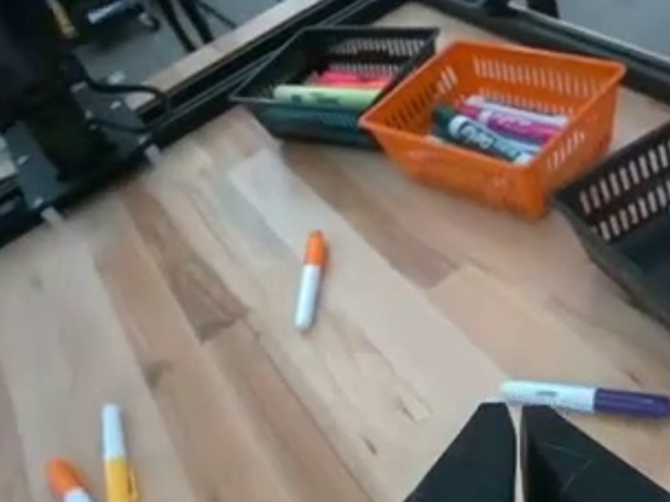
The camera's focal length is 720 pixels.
Out of the spot at pixel <578, 140> and the spot at pixel <67, 301>, which is closer in? Reply in plain English.
Looks like the spot at pixel <578, 140>.
Please report how much more distance separates the camera from the spot at pixel <182, 315> than from the spot at pixel <520, 357>. Reply in plain English.
The gap is 5.8 inches.
Which object lies further away from the lens, the spot at pixel <618, 467> or the spot at pixel <560, 120>? Reply in plain English.
the spot at pixel <560, 120>
For the log: distance between the spot at pixel <618, 467> and the spot at pixel <578, 140>? Reply in plain English.
I get 15.6 inches.
